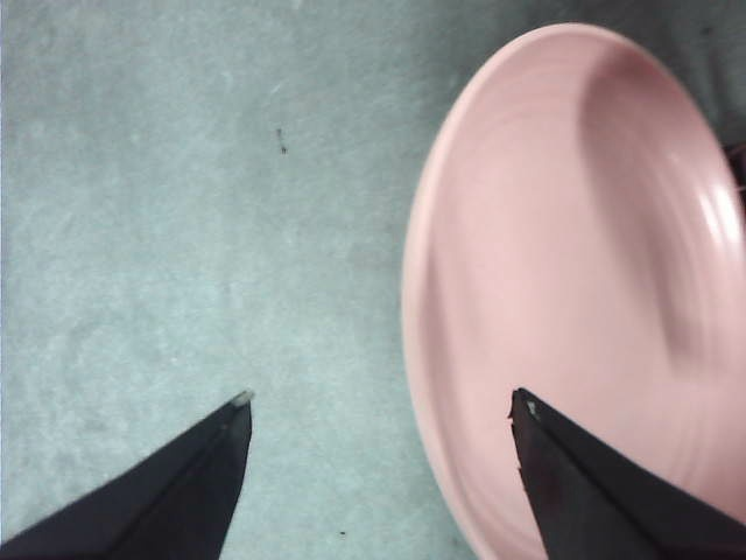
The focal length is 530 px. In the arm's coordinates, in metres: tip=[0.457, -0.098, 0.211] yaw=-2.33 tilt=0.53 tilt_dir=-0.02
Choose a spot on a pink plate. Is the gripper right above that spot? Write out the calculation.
Pink plate: pixel (576, 267)
Where the gripper would land: (455, 370)
Gap right in the image ≈ 0.038 m
Gap up in the image ≈ 0.037 m
Image right, in the arm's axes = (cos(yaw), sin(yaw)) = (cos(-2.33), sin(-2.33)) = (-0.688, -0.725)
Image up, in the arm's axes = (-sin(yaw), cos(yaw)) = (0.725, -0.688)
Move = gap right · image right + gap up · image up = 0.038 · (-0.688, -0.725) + 0.037 · (0.725, -0.688) = (0.001, -0.053) m
New position = tip + move = (0.457, -0.098) + (0.001, -0.053) = (0.458, -0.151) m
Distance to move = √(0.001² + (-0.053)²) = 0.053 m
Lined up (within 0.02 m)? 0.053 ≥ 0.02, so no
